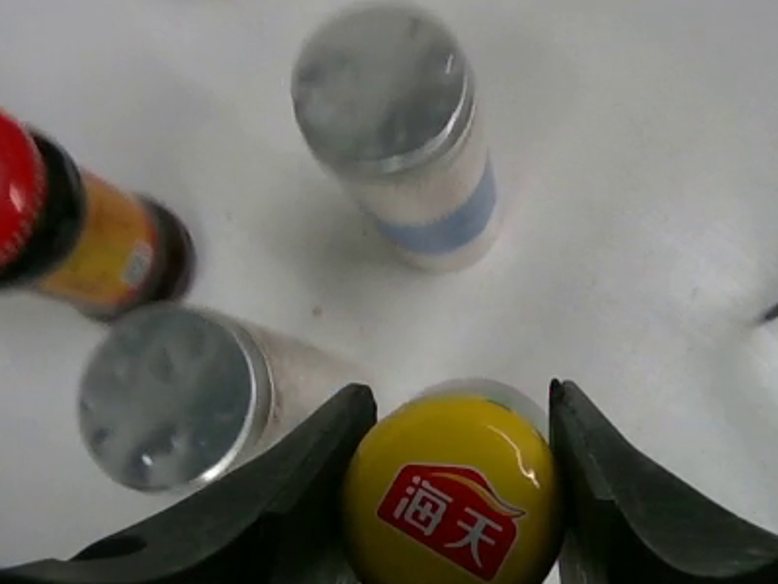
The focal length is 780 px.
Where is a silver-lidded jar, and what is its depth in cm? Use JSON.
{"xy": [380, 79], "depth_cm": 25.1}
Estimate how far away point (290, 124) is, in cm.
41.1
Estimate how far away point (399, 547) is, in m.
0.105
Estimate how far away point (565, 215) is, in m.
0.390
